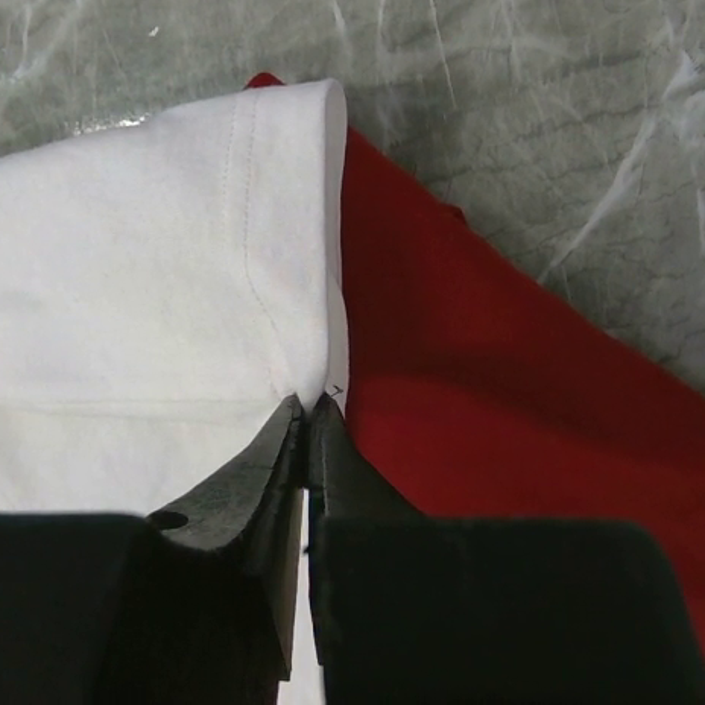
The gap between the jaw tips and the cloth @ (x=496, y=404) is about fifty-two millimetres.
